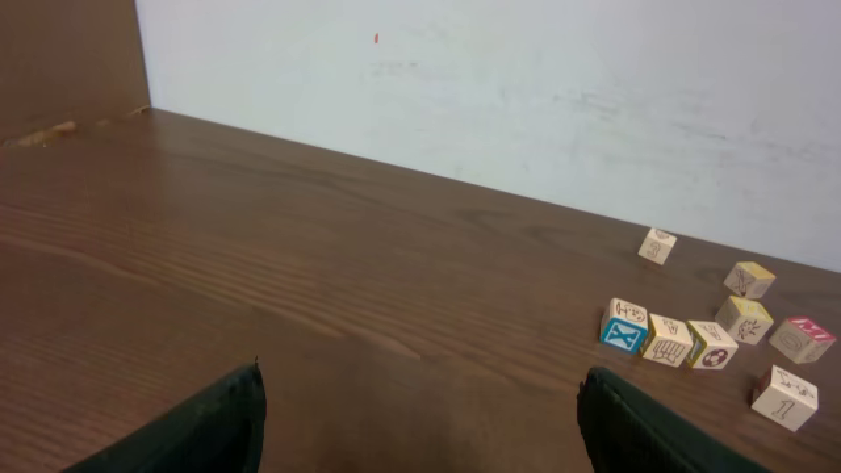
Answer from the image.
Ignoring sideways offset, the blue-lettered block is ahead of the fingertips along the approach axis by 21.9 cm.
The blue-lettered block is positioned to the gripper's right.
